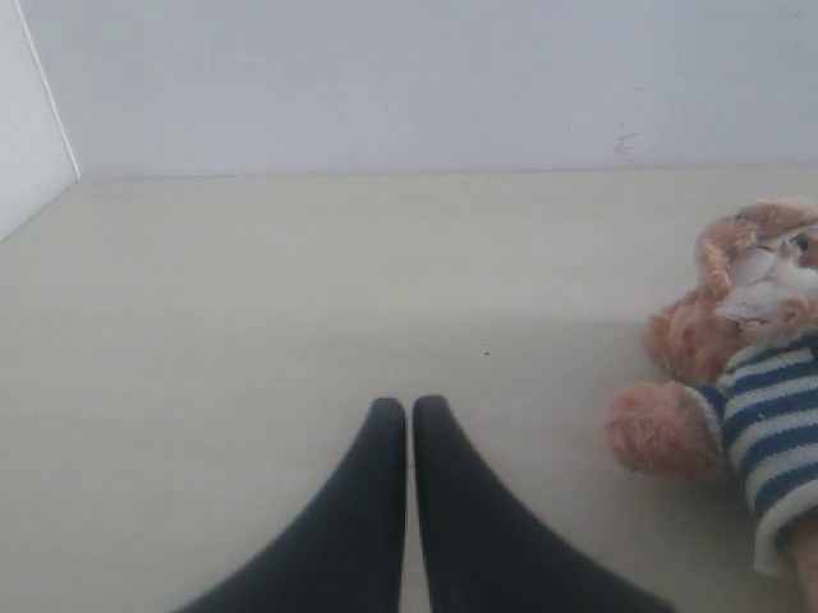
Operator: In the left-right direction, how far is the teddy bear seen at (x=754, y=372) from the fingers (mm)? Use signs: + is right.
Robot: 162
Operator: From the camera, how far is the teddy bear seen at (x=754, y=372) (mm)?
Robot: 299
